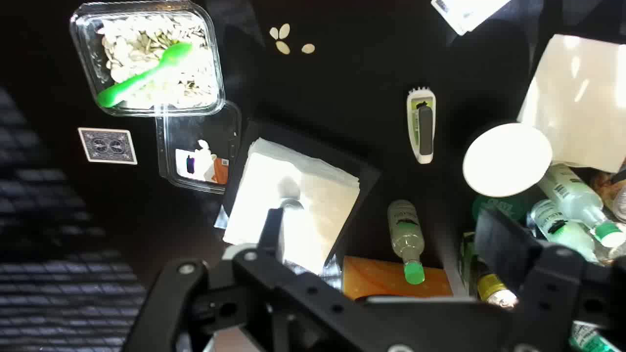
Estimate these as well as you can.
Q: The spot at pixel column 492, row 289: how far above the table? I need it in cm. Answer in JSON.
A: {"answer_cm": 13}
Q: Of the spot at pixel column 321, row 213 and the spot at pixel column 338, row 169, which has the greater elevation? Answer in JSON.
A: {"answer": "spot at pixel column 321, row 213"}
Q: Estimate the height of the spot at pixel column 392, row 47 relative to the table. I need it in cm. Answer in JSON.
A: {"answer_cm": 0}
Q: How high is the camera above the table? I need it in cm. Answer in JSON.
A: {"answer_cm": 52}
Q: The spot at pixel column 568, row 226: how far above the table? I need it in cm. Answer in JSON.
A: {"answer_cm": 8}
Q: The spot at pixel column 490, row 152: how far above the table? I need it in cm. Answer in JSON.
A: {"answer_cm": 7}
